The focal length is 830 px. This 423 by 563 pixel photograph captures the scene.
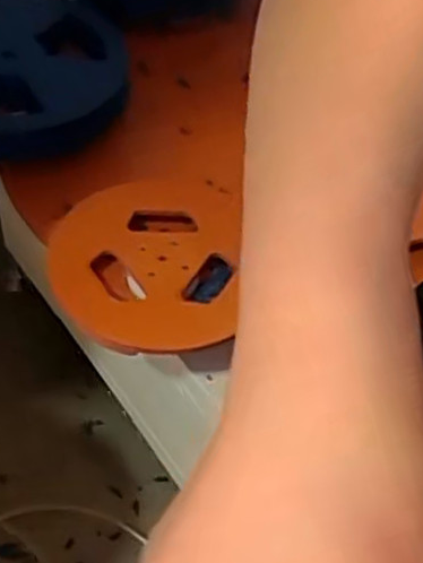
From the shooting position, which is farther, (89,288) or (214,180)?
(214,180)

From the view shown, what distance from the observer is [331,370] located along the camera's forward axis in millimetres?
186

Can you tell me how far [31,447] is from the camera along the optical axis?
1371mm

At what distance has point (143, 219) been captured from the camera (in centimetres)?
102.8

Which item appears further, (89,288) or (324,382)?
(89,288)

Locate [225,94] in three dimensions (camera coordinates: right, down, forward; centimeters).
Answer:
(1.9, -26.1, 121.6)

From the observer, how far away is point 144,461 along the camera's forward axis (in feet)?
4.42

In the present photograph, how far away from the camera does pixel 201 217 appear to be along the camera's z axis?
41.61 inches

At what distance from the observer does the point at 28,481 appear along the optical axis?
1321mm

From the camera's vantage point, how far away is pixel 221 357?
993 mm

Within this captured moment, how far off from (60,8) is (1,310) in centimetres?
55.9

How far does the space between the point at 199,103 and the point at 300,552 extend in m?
1.07

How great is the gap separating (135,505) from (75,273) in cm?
50.7

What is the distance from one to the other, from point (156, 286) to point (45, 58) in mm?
378

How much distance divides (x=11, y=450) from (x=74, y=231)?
0.54 meters

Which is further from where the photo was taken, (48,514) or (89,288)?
(48,514)

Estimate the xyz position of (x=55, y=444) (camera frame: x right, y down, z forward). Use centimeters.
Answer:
(-26.4, 27.6, 138.3)

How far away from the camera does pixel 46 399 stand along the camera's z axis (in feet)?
4.72

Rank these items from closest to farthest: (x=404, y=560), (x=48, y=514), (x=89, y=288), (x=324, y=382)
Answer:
1. (x=404, y=560)
2. (x=324, y=382)
3. (x=89, y=288)
4. (x=48, y=514)

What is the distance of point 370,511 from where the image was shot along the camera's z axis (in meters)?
0.17

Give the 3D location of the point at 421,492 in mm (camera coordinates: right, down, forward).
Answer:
(43, 44, 169)

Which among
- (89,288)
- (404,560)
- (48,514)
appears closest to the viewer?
(404,560)

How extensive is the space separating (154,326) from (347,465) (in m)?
0.75
